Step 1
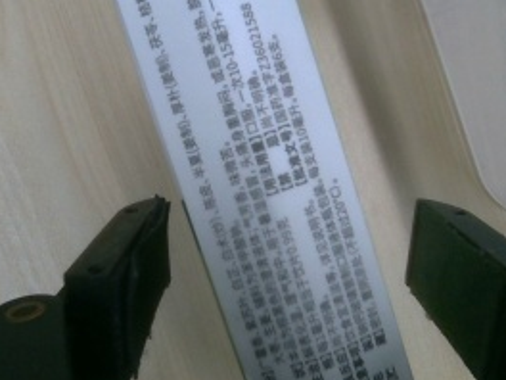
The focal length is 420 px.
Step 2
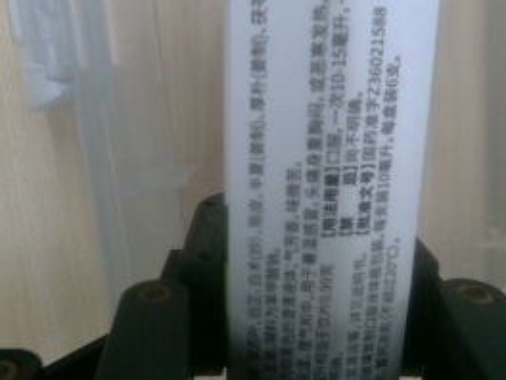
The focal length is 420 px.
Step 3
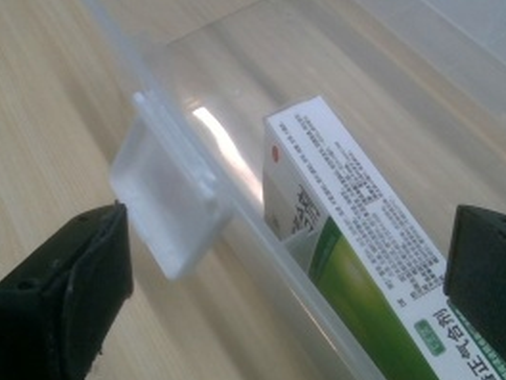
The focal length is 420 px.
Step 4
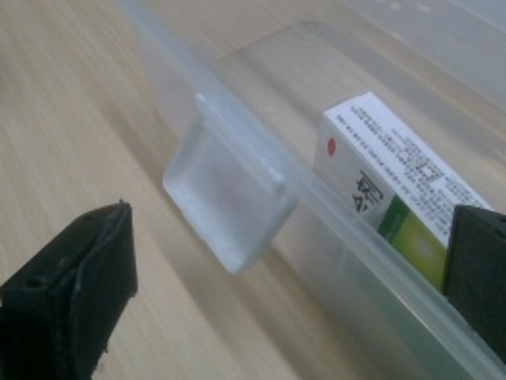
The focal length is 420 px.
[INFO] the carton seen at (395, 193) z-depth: 0.159 m
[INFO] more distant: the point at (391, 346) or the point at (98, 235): The point at (391, 346)
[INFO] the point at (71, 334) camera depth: 0.068 m
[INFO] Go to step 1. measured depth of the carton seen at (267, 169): 0.064 m
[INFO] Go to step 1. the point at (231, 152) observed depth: 0.064 m
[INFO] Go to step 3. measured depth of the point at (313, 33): 0.333 m
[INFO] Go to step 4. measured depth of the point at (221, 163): 0.192 m
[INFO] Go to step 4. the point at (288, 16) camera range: 0.381 m
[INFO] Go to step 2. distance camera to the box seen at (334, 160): 0.062 m
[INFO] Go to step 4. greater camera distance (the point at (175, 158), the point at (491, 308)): The point at (175, 158)
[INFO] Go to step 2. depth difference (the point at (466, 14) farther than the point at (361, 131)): 0.144 m
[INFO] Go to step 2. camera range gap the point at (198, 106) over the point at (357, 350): 0.134 m
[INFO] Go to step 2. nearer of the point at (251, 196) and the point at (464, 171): The point at (251, 196)
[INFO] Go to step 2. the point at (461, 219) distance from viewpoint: 0.225 m
